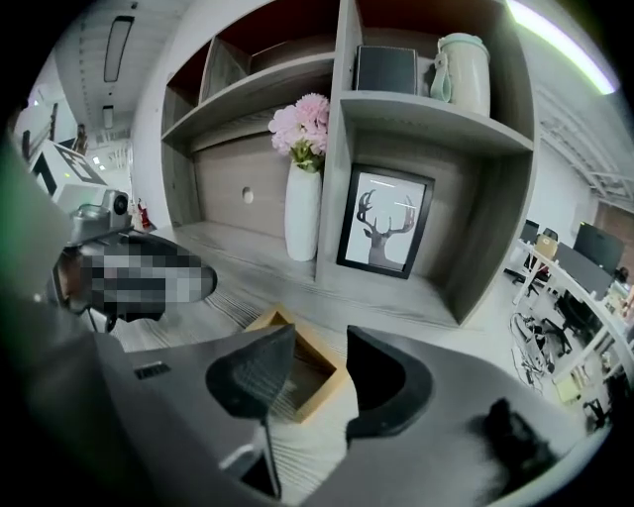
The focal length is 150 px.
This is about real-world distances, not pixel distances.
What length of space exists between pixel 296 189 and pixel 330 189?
0.096 m

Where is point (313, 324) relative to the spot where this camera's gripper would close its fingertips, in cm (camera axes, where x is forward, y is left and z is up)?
(7.6, 0.2, -3.9)

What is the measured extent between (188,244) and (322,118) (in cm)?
44.7

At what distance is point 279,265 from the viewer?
0.966 ft

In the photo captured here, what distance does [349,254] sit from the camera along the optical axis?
0.304 m

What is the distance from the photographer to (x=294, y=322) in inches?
5.32

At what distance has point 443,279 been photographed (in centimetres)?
26.2

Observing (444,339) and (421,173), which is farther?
(421,173)

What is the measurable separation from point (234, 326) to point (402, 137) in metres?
0.394

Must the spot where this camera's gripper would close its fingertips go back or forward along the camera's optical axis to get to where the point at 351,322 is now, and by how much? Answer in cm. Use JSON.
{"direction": "forward", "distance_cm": 8.3}

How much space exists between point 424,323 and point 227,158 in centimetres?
63.1

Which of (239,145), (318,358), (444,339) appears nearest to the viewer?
(318,358)

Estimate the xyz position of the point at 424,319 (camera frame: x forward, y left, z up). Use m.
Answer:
(0.194, -0.161, -0.103)

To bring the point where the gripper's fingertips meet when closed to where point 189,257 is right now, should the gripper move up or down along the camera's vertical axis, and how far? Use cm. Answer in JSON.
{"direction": "up", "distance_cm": 4.9}

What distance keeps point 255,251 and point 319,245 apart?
0.646ft

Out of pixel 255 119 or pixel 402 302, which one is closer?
pixel 402 302

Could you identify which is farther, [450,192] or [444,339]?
[450,192]

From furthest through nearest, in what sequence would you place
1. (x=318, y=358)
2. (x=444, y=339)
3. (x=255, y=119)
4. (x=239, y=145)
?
(x=239, y=145)
(x=255, y=119)
(x=444, y=339)
(x=318, y=358)

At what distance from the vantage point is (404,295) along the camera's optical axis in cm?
24.3

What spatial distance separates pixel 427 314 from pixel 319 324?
0.577ft

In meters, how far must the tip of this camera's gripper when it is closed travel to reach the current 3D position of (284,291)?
0.135

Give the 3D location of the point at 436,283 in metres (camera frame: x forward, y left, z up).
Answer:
(0.274, -0.251, -0.067)

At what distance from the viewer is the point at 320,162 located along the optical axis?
0.770ft

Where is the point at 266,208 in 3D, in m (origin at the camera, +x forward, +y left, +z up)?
(0.397, 0.151, 0.125)

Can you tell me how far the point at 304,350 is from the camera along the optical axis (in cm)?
14.3

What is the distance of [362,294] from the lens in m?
0.241

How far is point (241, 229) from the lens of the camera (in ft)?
1.502
